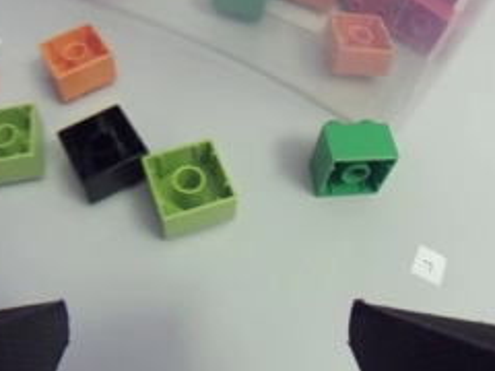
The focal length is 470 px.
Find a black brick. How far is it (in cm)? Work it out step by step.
Location: (104, 147)
Opposite edges: (75, 168), (138, 139)
Span in pixels = sqrt((138 - 75)^2 + (168 - 139)^2) = 69 px
True span ≈ 3.1 cm
Depth = focal length * true span / span in pixels = 470 * 3.1 / 69 = 21.1 cm
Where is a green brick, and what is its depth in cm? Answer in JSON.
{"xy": [355, 155], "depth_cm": 19.0}
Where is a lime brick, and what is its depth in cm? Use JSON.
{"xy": [188, 186], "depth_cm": 20.2}
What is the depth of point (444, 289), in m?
0.193
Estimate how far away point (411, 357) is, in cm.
7.5
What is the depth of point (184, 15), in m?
0.245
